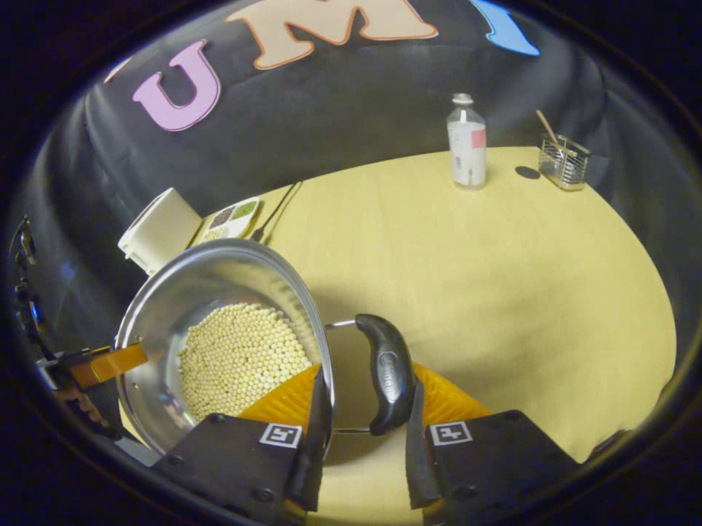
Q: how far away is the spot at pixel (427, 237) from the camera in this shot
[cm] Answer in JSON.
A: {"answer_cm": 32.7}
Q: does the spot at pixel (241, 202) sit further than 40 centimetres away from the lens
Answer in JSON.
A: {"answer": true}
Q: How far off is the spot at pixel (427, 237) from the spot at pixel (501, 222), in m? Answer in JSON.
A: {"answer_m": 0.123}
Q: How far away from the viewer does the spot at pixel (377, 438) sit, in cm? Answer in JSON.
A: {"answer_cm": 17.2}
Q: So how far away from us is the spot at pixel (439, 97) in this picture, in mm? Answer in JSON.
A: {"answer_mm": 354}
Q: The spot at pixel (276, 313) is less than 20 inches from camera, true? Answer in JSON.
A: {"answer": true}
